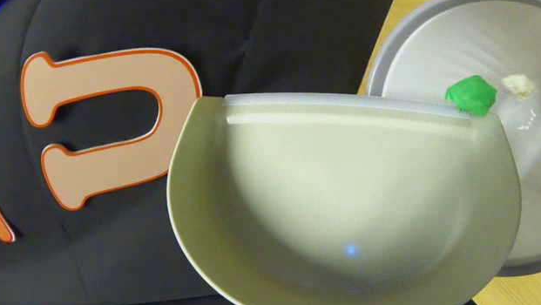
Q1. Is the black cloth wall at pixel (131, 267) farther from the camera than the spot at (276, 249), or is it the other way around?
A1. It would be the black cloth wall at pixel (131, 267).

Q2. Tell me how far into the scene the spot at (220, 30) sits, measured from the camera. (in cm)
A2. The camera is 37.4 centimeters from the spot at (220, 30).

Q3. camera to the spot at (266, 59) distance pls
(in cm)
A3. About 42.8 centimeters from the camera.

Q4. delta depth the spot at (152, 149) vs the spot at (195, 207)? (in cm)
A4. About 28.0 centimeters further away.

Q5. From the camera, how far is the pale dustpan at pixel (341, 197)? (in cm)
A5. Depth: 15.9 centimeters.

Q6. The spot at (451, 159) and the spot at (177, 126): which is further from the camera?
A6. The spot at (177, 126) is further away.

